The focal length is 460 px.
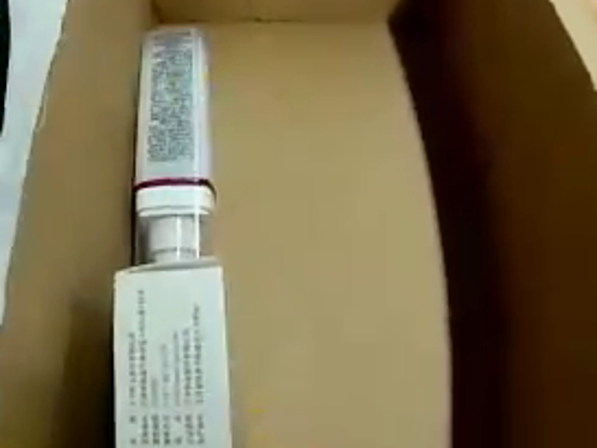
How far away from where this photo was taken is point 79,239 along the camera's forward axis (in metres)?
0.12

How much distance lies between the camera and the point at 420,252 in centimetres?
18.1

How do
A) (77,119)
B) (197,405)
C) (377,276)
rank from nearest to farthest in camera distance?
1. (197,405)
2. (77,119)
3. (377,276)

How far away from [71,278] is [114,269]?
31 mm

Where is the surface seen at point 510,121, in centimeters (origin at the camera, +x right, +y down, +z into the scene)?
(8.3, -4.0, 16.0)

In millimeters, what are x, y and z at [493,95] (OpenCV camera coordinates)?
(81, -52, 170)

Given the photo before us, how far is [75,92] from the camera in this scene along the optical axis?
11.6 cm

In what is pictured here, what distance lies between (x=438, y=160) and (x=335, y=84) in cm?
5.8

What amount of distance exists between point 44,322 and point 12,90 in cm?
17.1

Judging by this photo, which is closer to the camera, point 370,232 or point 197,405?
point 197,405

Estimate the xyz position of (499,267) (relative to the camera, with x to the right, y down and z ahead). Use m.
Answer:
(0.079, 0.014, 0.167)

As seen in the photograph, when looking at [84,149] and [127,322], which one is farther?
[84,149]

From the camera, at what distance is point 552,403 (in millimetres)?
125

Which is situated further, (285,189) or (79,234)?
(285,189)

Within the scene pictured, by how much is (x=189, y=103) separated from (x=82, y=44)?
54 mm

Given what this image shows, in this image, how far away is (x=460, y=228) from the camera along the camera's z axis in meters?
0.19

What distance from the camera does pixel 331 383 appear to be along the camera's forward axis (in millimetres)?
159

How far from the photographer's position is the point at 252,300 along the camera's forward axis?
0.551ft

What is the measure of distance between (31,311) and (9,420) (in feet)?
0.09

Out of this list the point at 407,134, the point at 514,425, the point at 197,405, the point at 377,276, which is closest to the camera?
the point at 197,405

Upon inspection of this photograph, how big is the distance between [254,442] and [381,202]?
0.10m

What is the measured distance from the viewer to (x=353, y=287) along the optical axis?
0.17 metres

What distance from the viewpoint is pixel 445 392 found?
16.0cm
